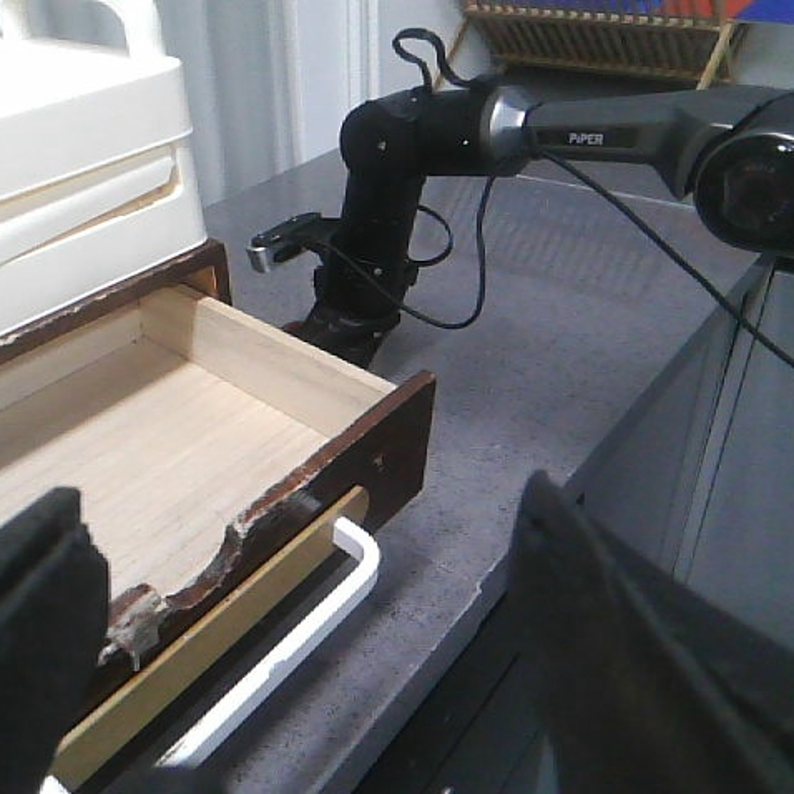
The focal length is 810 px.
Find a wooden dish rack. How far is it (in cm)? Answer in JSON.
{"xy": [678, 40], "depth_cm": 123.9}
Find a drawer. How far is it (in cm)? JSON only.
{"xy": [213, 439], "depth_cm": 47.1}
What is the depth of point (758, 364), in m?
1.040
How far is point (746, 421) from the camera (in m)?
1.089
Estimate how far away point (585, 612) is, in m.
0.090
